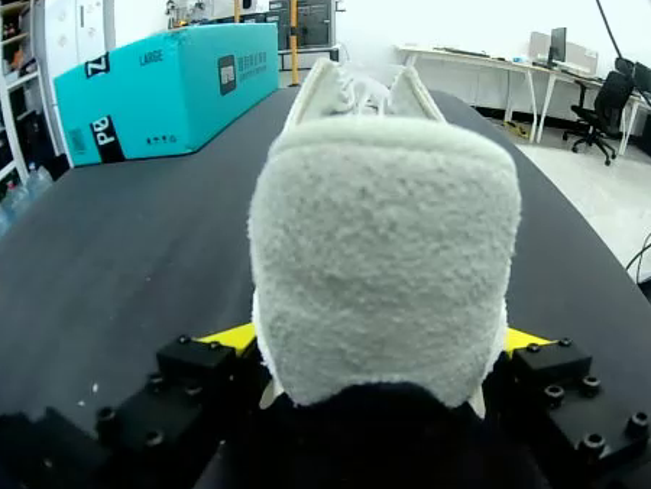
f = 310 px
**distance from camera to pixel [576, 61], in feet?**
7

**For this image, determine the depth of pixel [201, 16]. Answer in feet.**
8

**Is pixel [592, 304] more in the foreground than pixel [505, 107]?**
Yes.

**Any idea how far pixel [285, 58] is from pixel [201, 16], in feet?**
4

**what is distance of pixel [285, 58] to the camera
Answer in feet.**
8

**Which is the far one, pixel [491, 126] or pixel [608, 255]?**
pixel [491, 126]

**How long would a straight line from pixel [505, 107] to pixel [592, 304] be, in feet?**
12

